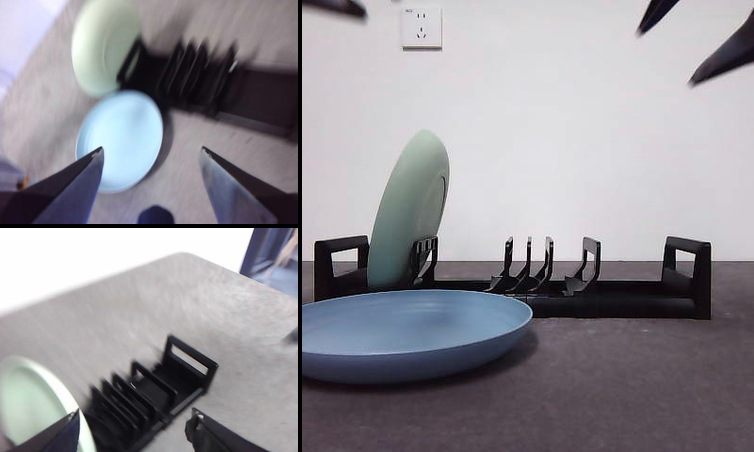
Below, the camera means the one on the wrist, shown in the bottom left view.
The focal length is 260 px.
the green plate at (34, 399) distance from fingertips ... 25.3 centimetres
